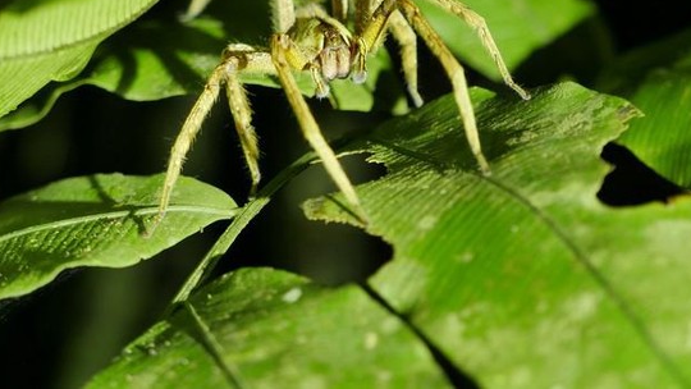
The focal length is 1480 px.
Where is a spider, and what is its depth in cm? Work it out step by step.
Pixel: (325, 53)
Endpoints: (207, 78), (484, 22)
Size in the image = √((484 − 207)² + (78 − 22)²) = 283 px
Physical size ≈ 5.7 cm
Depth = focal length × physical size / size in the image = 1480 × 5.7 / 283 = 29.8 cm
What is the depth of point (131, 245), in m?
0.247
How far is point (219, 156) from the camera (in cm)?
40.6
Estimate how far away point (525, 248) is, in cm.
22.4
